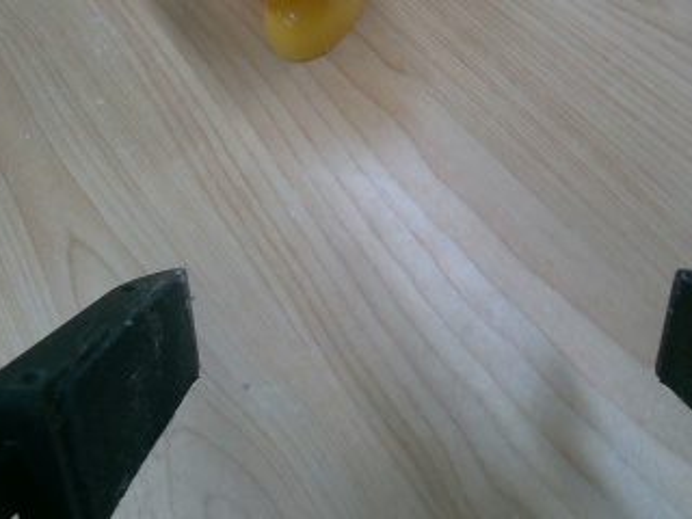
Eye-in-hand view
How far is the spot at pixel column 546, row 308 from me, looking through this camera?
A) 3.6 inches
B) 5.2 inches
B
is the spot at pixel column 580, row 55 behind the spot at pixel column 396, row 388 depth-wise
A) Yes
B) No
A
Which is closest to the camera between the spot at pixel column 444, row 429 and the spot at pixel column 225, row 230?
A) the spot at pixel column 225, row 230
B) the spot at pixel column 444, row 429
B
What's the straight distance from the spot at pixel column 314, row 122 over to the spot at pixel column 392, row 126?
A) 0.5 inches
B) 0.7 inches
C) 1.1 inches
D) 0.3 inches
C
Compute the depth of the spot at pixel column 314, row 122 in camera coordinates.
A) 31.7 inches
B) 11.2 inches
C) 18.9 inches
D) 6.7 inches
D
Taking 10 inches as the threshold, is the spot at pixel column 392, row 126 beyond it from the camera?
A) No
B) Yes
A
